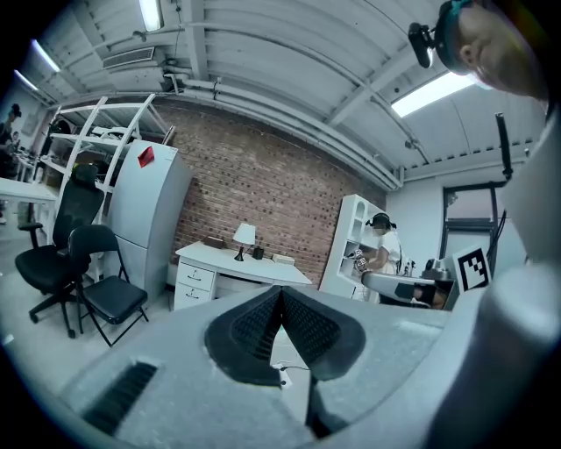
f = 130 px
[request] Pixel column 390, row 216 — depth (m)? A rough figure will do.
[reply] 2.4
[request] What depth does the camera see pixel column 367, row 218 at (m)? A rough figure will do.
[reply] 1.9
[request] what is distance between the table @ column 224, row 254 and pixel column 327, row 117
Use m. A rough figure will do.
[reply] 2.4
